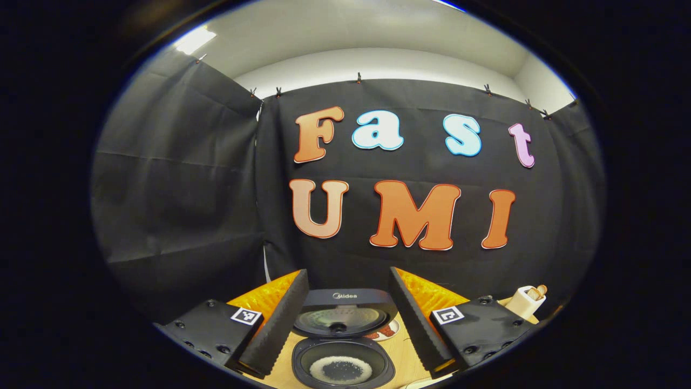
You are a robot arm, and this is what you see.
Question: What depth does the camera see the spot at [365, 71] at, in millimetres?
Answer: 762 millimetres

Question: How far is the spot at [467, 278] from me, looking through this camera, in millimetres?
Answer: 536 millimetres

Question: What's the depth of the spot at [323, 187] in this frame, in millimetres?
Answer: 797 millimetres

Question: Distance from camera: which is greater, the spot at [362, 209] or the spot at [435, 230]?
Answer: the spot at [362, 209]

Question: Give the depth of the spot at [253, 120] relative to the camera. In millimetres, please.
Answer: 910 millimetres

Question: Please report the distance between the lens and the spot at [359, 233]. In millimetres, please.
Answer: 730 millimetres

